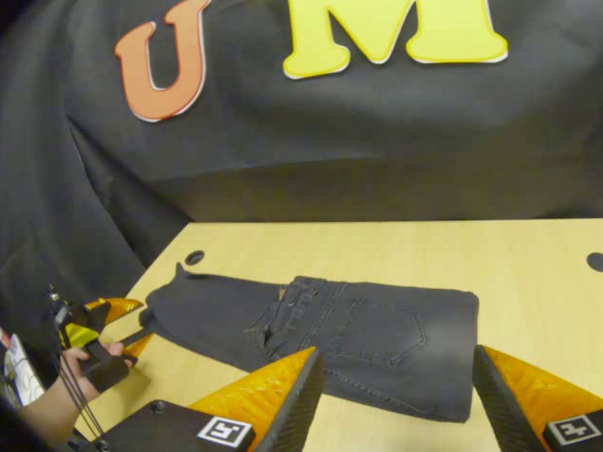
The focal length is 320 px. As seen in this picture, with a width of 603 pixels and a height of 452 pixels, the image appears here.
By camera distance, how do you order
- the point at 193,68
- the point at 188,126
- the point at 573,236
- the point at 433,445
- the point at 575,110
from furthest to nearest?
the point at 188,126, the point at 193,68, the point at 573,236, the point at 575,110, the point at 433,445

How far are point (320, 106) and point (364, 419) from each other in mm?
542

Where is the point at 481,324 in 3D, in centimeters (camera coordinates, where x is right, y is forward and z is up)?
(24.9, 36.5, -16.4)

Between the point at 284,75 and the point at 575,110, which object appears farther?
the point at 284,75

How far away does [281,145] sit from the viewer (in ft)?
1.882

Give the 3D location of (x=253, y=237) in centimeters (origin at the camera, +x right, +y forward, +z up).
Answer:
(-11.6, 72.9, -3.1)

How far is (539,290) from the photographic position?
0.364 meters

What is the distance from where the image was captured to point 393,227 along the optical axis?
2.008 feet

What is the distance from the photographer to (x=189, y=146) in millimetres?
647

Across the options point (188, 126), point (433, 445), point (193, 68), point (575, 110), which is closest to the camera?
point (433, 445)

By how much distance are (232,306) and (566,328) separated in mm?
530

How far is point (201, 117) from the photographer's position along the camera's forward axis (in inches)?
23.13

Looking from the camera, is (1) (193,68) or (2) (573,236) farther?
(1) (193,68)

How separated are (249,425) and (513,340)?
1.324 ft

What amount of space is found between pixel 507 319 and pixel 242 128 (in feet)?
1.981

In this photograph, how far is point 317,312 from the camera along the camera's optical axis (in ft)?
1.438

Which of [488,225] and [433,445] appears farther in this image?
[488,225]

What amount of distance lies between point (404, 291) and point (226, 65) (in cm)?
55.4

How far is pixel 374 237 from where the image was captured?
0.606 meters

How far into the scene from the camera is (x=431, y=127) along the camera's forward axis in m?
0.442

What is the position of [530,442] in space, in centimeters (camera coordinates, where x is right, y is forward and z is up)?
(5.9, 5.0, -7.5)

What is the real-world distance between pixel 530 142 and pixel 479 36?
219 mm

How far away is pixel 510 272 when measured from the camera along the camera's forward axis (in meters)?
0.417
